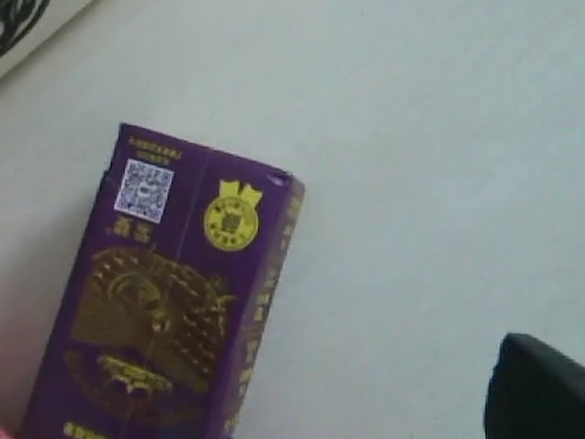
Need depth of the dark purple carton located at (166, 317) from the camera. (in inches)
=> Roughly 6.2 inches from the viewpoint.
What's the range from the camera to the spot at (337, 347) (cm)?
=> Maybe 18.6 centimetres.
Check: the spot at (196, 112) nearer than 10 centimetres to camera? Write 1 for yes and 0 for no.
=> 0
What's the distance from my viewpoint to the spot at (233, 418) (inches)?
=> 6.7 inches or so.
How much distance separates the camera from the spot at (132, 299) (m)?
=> The spot at (132, 299) sits about 0.160 metres away.
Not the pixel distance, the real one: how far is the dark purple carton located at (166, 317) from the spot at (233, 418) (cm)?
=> Approximately 3.4 centimetres.
